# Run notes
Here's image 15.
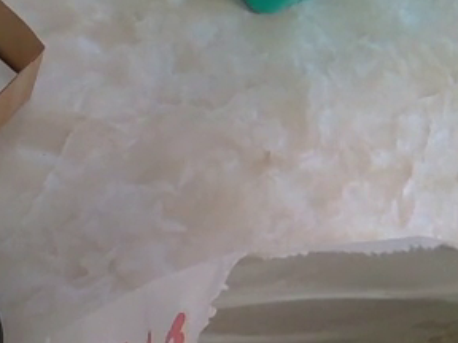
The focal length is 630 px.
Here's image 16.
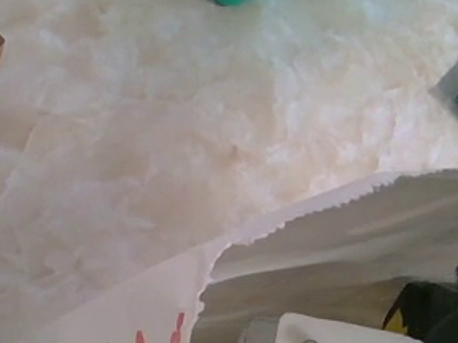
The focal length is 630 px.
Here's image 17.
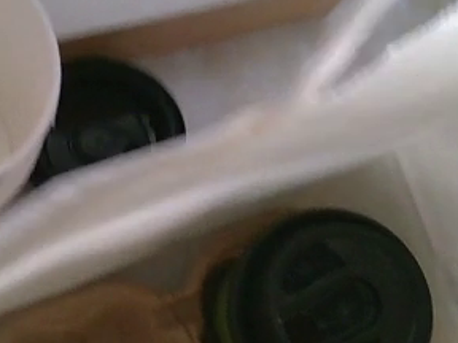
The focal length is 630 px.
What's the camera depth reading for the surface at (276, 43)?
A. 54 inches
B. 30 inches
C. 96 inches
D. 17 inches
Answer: D.
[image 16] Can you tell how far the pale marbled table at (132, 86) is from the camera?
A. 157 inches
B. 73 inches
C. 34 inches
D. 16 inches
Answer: D.
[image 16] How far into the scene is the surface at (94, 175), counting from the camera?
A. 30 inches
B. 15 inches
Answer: B.
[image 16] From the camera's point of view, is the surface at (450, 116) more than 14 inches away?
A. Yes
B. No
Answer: A.
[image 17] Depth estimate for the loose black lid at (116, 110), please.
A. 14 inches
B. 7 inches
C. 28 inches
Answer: A.
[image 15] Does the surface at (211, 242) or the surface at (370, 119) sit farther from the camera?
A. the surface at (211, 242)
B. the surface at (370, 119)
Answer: B.
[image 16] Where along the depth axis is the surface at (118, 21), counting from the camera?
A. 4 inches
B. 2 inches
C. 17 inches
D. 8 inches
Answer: C.
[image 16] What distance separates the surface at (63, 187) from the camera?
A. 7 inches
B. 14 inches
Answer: B.
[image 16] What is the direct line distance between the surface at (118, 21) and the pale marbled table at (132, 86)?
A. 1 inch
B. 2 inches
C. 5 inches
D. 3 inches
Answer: B.
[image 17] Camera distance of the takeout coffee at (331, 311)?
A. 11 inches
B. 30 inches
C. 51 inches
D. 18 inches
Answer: A.
